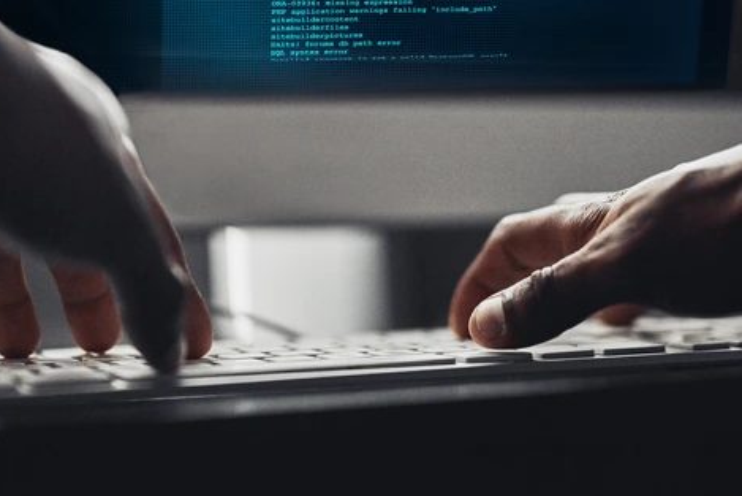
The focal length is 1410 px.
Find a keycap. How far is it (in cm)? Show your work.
Pixel: (315, 366)
Endpoints: (179, 373), (454, 360)
Apparent size = √((454 - 179)² + (373 - 360)²) = 275 px
Real size ≈ 10.3 cm
Distance from the camera = focal length · real size / apparent size = 1410 · 10.3 / 275 = 52.8 cm
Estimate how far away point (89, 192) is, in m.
0.522
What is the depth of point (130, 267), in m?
0.523
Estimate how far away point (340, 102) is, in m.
0.753
